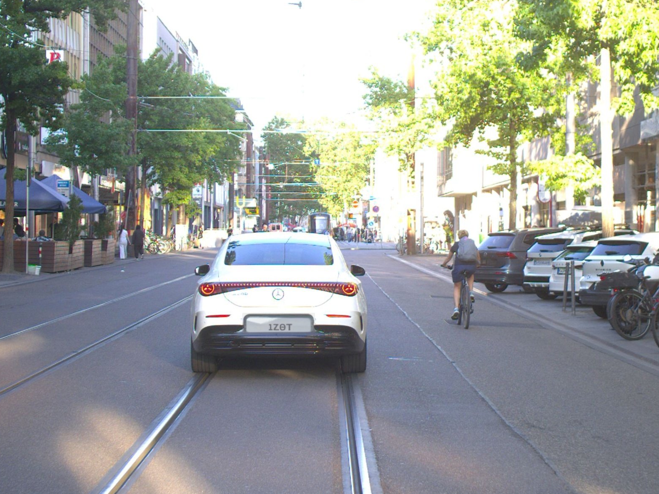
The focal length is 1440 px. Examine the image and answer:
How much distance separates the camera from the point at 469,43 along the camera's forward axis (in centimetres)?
4060

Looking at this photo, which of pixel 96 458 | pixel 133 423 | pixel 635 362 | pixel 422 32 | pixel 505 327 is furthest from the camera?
pixel 422 32

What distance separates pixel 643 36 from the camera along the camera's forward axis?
2759 cm

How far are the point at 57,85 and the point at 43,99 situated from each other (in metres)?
2.62

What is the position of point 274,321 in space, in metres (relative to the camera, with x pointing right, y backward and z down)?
(-0.52, -13.75, 0.71)

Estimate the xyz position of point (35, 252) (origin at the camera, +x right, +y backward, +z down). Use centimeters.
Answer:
(-924, -4521, 18)

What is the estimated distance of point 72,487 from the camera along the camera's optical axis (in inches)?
334

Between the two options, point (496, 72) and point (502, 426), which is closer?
point (502, 426)

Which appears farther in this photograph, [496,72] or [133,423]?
[496,72]

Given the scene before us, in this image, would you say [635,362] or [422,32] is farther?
[422,32]

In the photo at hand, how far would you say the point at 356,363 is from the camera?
1450 cm

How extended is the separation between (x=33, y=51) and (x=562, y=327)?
2278cm

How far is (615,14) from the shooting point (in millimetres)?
28249

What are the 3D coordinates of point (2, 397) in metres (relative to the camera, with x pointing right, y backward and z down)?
(-2.92, -12.87, 1.33)

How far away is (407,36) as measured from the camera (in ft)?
147

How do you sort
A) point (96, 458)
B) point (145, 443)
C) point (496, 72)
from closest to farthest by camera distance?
1. point (96, 458)
2. point (145, 443)
3. point (496, 72)

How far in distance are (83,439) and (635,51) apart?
63.2 feet

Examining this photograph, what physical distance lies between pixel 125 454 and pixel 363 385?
15.4 ft

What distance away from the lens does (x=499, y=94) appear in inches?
1677

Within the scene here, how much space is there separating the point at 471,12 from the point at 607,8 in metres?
16.5

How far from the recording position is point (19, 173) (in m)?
44.4

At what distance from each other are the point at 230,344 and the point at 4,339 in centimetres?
645

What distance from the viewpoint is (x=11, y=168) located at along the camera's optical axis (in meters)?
48.3
